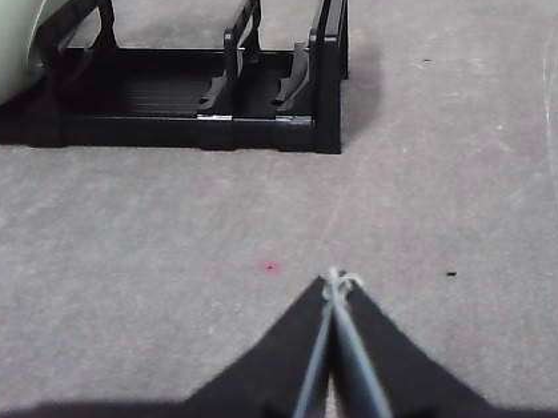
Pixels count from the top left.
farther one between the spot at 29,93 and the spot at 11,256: the spot at 29,93
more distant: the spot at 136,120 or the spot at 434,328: the spot at 136,120
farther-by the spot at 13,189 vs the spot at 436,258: 7 cm
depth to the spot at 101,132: 40 cm
